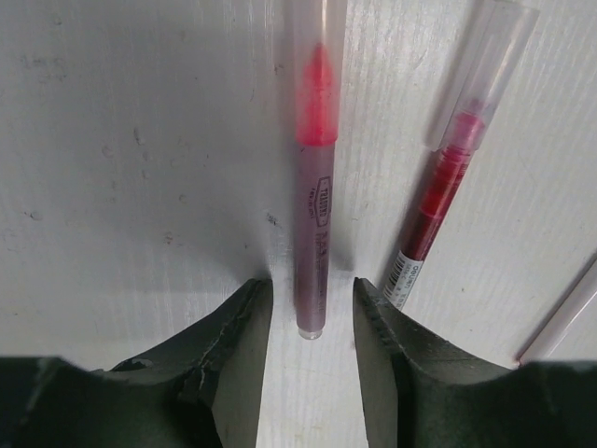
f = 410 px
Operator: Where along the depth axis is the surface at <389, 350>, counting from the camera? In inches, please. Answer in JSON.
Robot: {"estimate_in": 3.0}
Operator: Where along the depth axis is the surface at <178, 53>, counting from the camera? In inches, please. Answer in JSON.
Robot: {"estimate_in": 4.2}
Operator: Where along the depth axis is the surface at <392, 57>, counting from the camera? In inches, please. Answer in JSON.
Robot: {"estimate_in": 4.5}
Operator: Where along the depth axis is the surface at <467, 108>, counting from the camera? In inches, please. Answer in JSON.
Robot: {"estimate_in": 4.9}
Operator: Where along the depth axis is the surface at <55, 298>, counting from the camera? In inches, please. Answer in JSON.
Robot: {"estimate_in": 5.6}
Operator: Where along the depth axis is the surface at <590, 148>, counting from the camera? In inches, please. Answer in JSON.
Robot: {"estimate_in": 5.5}
